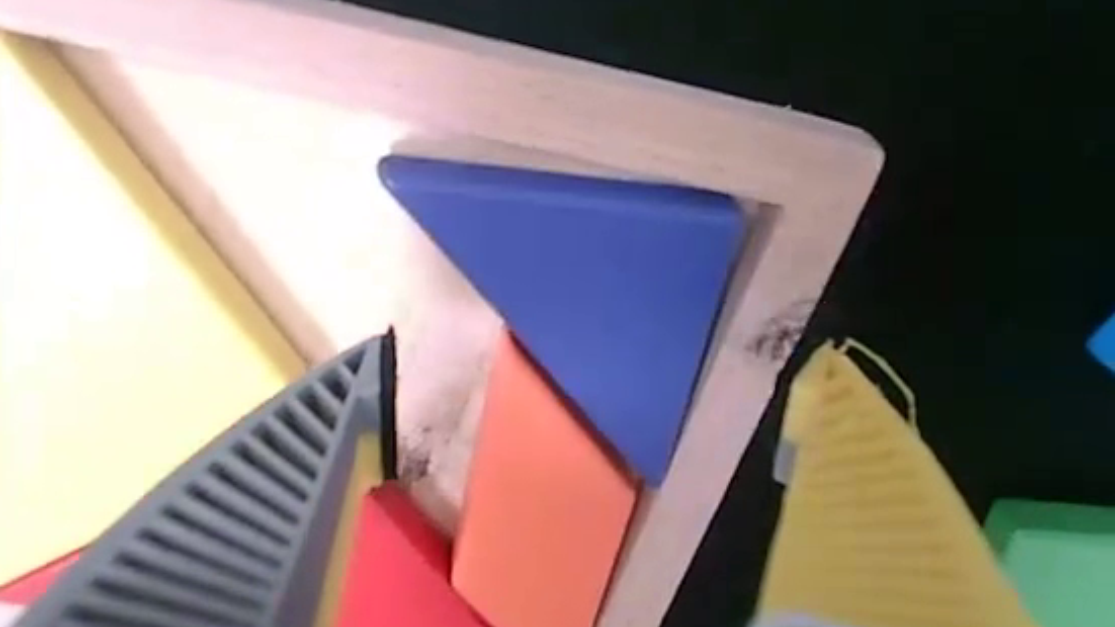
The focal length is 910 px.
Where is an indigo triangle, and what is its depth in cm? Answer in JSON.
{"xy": [579, 255], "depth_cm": 13.8}
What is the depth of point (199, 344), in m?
0.147
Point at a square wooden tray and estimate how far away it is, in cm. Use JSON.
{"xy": [427, 77], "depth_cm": 12.8}
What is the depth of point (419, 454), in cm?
15.9
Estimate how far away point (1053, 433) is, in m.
0.157
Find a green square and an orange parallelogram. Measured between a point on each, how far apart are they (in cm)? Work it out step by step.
Green square: at (1057, 563), depth ≈ 16.0 cm
Orange parallelogram: at (537, 510), depth ≈ 16.0 cm
Offset in the image plane ≈ 9.1 cm
Depth offset = 16.0 - 16.0 = 0.0 cm
Total distance = √(offset in the image plane² + depth offset²) = √(9.1² + 0.0²) = 9.1 cm
